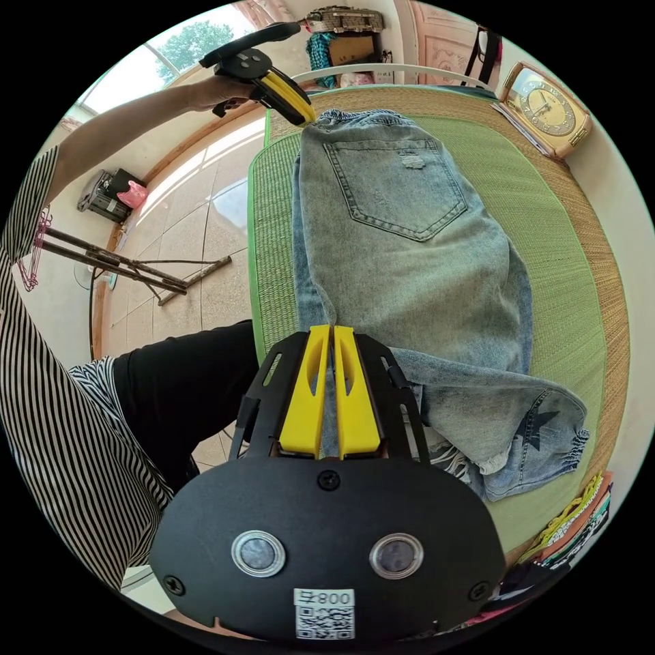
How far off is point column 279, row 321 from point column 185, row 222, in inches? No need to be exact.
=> 64 in
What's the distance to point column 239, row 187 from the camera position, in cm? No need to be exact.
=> 104 cm
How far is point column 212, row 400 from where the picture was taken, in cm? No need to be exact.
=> 23 cm
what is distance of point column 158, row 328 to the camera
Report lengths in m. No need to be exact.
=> 1.09 m
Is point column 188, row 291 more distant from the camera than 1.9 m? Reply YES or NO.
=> NO
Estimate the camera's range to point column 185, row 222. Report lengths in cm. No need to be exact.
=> 114 cm
